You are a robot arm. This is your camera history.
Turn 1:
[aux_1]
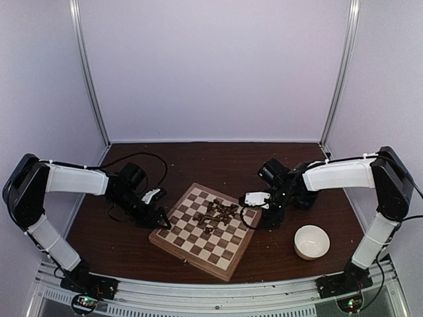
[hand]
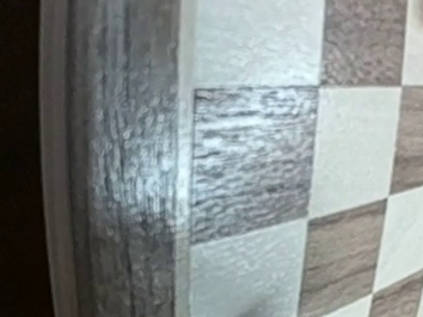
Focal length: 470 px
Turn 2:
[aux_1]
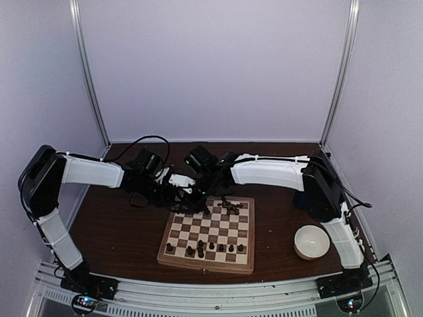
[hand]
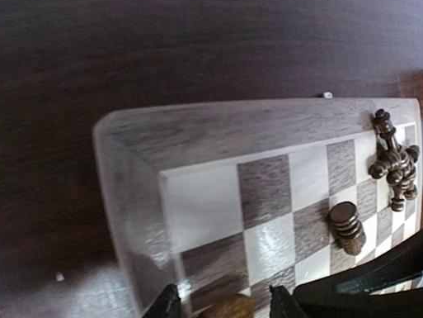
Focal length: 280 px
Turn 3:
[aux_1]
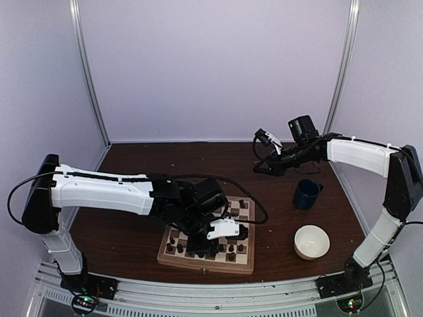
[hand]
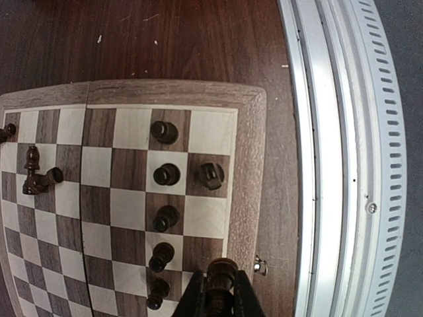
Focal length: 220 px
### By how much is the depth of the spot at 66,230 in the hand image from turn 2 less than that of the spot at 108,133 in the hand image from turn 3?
2.0 inches

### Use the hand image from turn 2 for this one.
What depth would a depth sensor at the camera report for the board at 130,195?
Around 3.7 inches

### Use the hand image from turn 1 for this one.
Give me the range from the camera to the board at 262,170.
Around 3.9 inches

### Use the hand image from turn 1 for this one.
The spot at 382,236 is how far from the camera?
Around 5.1 inches

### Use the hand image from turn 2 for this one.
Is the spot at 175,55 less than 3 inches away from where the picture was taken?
No

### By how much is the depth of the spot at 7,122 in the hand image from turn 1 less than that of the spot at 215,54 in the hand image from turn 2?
1.9 inches

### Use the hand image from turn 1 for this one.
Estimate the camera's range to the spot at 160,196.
Around 3.4 inches

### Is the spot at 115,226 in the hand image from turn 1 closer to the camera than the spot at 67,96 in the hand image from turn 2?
Yes

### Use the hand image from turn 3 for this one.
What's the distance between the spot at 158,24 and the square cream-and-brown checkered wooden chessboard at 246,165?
Around 6.2 inches

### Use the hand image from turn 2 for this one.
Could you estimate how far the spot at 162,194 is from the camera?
Around 3.9 inches

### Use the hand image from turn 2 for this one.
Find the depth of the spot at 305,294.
Around 3.5 inches

